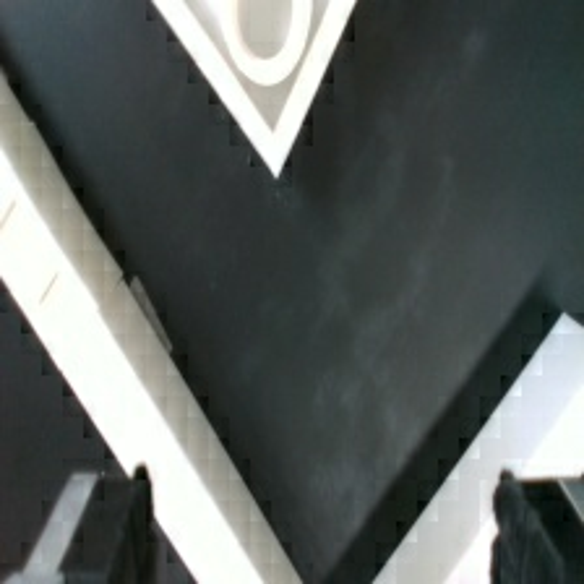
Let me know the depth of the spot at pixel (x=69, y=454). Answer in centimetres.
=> 19.0 cm
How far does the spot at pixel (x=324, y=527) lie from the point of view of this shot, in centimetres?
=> 20.9 cm
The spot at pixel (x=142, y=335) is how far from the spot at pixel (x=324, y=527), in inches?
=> 4.1 in
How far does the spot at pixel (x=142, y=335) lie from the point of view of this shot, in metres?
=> 0.175 m
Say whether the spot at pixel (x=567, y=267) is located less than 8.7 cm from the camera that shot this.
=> No
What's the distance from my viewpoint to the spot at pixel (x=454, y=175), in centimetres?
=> 19.0 cm
